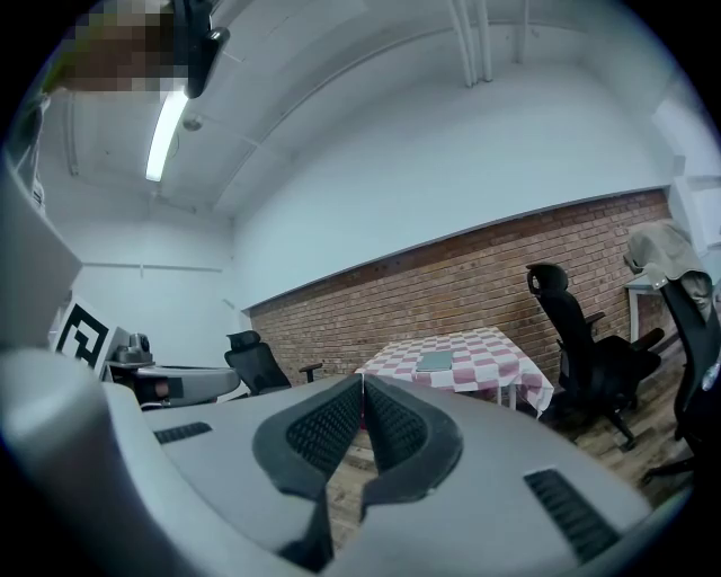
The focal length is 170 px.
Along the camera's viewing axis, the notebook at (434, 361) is 0.74 meters out.
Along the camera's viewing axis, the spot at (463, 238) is 1.09 meters out.
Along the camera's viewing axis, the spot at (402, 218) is 1.17 meters out.
